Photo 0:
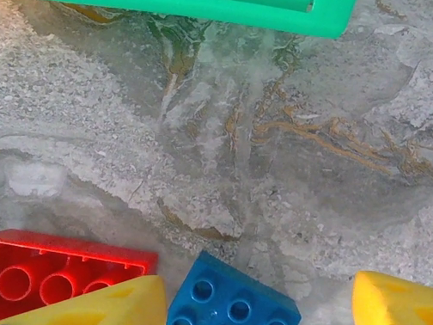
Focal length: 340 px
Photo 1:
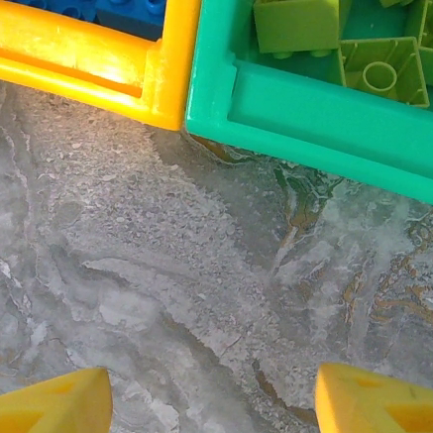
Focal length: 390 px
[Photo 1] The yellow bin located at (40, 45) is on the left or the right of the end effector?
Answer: left
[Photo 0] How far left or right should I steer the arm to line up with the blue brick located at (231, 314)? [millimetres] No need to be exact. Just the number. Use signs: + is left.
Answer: +10
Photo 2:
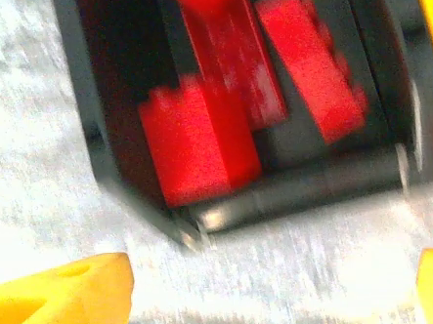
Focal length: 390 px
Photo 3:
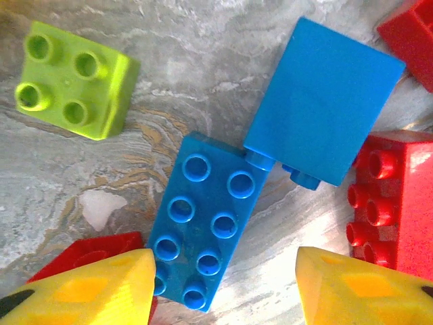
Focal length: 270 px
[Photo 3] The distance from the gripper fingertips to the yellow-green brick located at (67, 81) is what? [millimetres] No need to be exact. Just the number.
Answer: 81
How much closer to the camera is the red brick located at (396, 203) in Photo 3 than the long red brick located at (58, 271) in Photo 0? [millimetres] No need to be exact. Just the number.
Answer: 47
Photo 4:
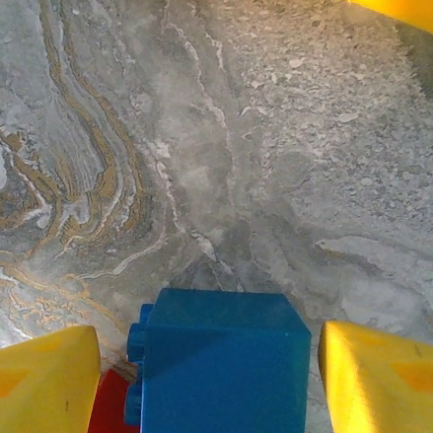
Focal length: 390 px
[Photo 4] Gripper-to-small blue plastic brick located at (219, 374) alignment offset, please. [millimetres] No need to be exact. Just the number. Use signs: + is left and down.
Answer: [-2, +3]
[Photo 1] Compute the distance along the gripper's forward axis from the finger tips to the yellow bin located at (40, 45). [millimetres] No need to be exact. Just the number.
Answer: 91
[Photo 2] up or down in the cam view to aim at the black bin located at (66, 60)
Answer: up
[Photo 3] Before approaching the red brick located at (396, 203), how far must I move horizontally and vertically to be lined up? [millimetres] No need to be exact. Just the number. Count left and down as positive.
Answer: [-53, -25]
